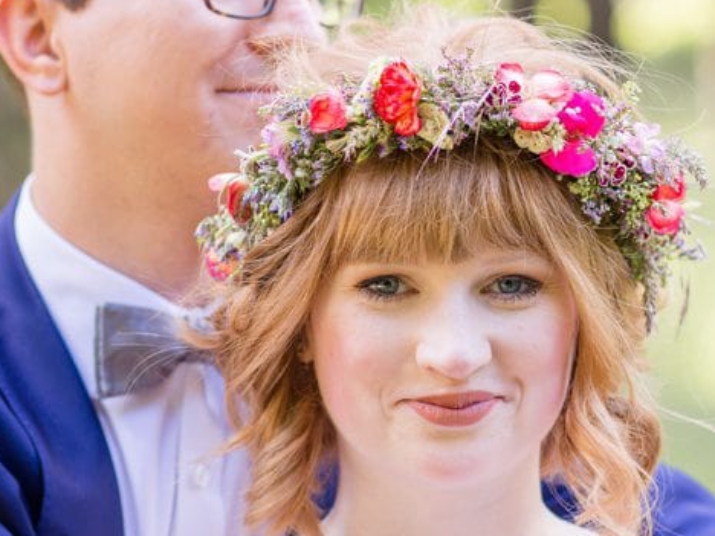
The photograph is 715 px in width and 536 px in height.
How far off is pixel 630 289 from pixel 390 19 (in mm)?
607

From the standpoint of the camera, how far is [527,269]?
8.74 feet

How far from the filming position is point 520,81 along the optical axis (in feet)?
8.84

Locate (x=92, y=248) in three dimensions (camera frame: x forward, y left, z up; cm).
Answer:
(345, 50, 4)

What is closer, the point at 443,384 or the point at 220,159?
the point at 443,384

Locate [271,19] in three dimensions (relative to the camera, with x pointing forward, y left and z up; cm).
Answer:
(341, 16, 46)

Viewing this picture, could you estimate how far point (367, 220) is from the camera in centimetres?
264

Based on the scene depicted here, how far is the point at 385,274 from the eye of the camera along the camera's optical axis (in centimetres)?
265

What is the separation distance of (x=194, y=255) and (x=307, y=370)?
27.1 inches

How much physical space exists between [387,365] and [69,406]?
2.45 feet

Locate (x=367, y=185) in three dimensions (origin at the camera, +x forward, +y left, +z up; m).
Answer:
(2.66, -0.01, 0.12)

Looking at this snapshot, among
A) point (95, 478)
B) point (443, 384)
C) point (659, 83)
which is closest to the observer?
point (443, 384)

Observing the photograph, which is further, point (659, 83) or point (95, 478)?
point (659, 83)

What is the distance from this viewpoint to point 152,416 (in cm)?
323

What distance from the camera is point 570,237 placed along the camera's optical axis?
8.81ft

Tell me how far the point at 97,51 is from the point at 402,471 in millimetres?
1188

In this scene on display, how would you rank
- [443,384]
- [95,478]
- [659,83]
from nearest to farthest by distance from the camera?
[443,384], [95,478], [659,83]

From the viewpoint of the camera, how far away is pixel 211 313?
9.96 ft

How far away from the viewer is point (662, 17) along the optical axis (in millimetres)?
34148

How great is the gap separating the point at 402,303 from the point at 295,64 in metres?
0.48

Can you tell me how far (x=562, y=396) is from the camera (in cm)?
275

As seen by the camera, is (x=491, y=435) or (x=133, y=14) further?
(x=133, y=14)

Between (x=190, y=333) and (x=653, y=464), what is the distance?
0.83 m
